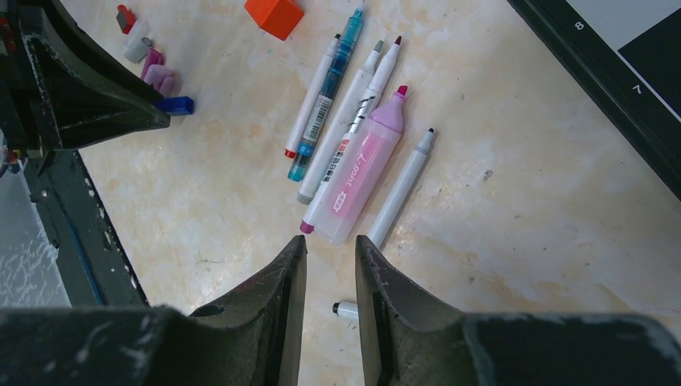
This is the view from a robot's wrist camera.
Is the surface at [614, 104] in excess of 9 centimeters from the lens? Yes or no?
Yes
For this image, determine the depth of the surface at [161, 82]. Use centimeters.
30.6
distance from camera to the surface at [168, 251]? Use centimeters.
32.0
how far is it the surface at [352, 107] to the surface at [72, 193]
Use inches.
15.3
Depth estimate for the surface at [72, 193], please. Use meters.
0.413
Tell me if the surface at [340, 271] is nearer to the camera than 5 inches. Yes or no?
No
